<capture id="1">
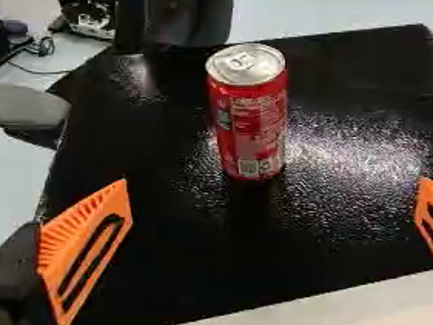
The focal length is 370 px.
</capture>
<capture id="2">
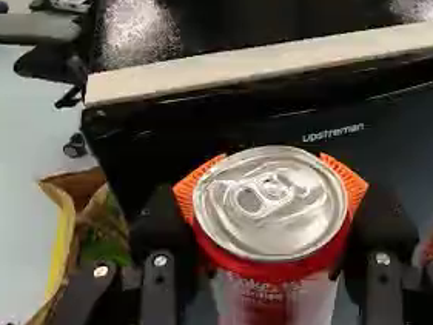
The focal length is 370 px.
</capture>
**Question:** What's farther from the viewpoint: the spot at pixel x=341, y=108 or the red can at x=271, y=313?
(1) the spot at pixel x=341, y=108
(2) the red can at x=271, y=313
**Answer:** 1

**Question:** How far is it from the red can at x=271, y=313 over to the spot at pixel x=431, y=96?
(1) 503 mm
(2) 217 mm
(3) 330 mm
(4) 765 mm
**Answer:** 3

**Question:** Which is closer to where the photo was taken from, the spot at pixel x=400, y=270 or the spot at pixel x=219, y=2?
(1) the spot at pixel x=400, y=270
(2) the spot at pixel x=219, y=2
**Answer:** 1

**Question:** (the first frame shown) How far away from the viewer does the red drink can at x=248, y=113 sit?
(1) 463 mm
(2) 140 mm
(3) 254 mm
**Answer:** 3

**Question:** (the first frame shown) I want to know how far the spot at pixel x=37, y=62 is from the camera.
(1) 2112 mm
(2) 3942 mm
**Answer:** 1

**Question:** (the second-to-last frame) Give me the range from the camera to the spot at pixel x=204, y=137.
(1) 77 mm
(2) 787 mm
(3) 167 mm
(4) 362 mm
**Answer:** 4

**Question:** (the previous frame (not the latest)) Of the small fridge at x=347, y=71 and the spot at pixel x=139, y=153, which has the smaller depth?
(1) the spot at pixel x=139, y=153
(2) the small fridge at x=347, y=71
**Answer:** 1

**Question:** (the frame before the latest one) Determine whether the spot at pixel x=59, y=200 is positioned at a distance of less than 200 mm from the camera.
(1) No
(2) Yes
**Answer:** 1

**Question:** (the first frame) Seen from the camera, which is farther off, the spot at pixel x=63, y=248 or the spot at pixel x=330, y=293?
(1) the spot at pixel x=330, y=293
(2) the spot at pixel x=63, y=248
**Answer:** 1

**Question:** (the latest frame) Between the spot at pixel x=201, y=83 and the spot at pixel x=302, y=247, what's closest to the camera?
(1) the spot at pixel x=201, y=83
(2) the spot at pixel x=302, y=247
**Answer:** 2

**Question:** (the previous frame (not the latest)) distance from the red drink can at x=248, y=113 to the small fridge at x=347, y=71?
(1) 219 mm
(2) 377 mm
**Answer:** 1

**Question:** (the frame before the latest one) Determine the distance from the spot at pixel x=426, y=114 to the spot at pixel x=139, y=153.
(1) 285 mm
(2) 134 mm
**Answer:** 1

